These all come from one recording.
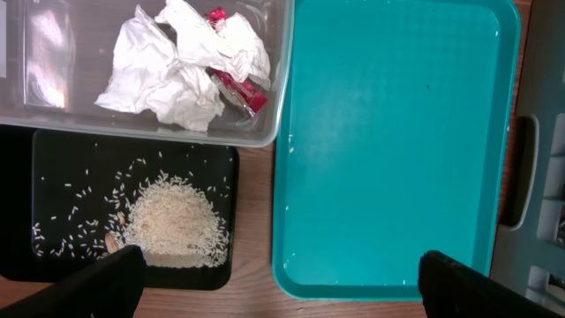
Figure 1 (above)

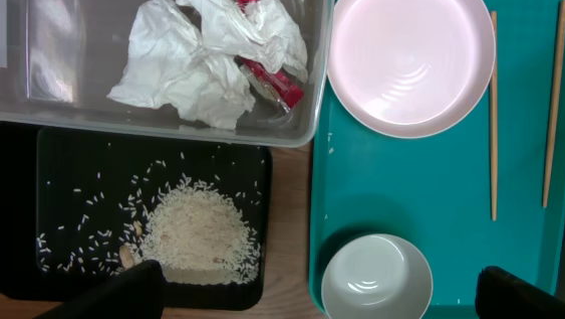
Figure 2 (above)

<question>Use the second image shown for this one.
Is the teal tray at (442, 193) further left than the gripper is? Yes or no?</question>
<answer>no</answer>
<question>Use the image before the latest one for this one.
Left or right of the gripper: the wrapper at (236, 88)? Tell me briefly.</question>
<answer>Left, judging by the image.</answer>
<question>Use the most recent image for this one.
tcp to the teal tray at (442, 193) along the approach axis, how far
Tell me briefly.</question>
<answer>About 0.263 metres along the axis.</answer>
